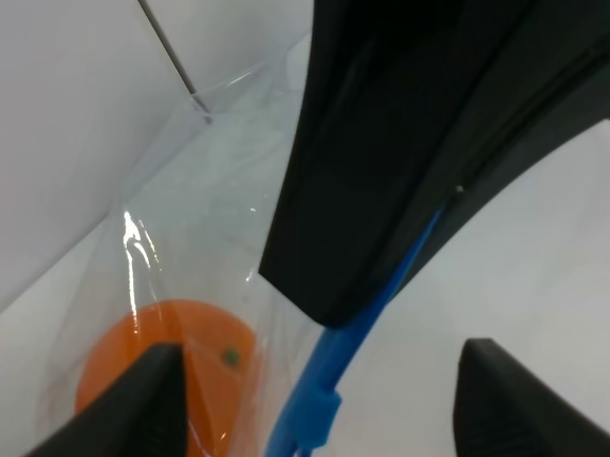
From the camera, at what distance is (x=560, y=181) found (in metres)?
0.38

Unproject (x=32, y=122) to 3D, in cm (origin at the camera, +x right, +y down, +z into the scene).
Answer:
(-18.0, -7.0, 42.5)

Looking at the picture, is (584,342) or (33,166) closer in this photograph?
(584,342)

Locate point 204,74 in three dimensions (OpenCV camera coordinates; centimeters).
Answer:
(-8.4, -12.9, 53.9)

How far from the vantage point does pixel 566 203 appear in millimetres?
367

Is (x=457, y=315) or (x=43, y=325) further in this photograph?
(x=43, y=325)

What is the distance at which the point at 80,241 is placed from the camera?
48.3cm

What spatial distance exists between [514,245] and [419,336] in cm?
7.8

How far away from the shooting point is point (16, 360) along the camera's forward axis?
1.438 feet

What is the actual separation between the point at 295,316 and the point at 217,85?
0.26m

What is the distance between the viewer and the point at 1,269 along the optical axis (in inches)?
17.55

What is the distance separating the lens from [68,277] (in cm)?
46.7

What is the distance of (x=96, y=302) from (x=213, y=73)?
21.9 cm

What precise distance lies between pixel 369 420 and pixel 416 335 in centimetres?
5.0

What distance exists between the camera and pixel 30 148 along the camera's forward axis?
0.43m

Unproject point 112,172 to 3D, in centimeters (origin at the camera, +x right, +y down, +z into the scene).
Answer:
(-14.8, -4.3, 49.4)

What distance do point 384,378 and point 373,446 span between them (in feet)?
0.11

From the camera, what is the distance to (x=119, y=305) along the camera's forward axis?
16.89 inches

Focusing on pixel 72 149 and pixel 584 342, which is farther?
pixel 72 149

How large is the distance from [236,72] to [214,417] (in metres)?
0.33

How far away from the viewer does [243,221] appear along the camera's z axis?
43.2cm
